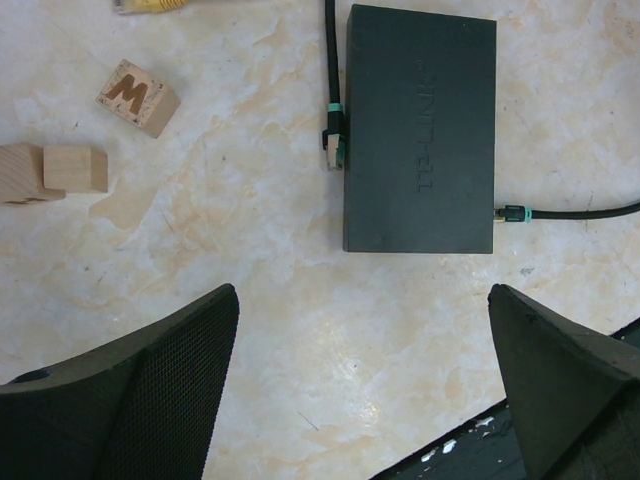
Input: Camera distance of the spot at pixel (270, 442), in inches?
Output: 11.7 in
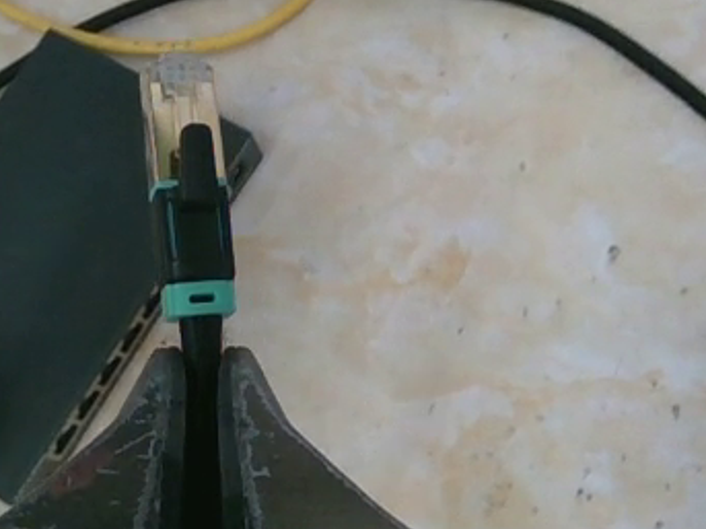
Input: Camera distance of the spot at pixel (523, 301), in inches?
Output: 12.8 in
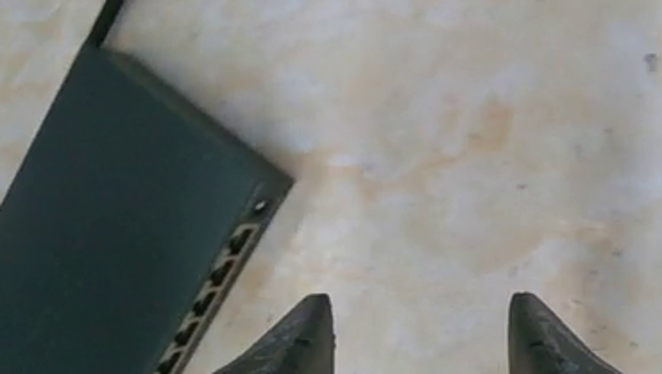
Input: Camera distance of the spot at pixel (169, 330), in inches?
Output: 11.8 in
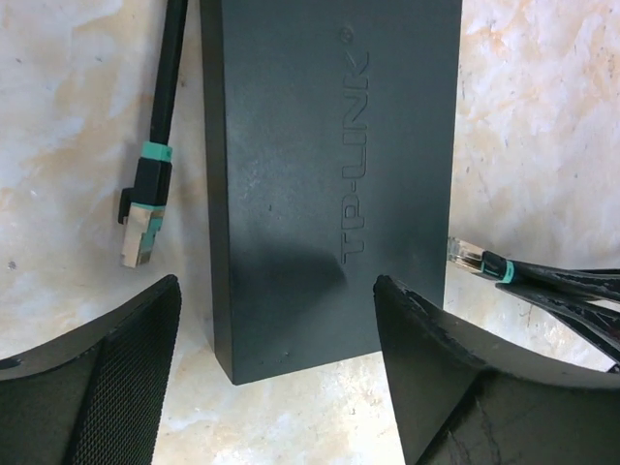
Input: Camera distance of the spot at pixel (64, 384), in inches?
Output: 2.6 in
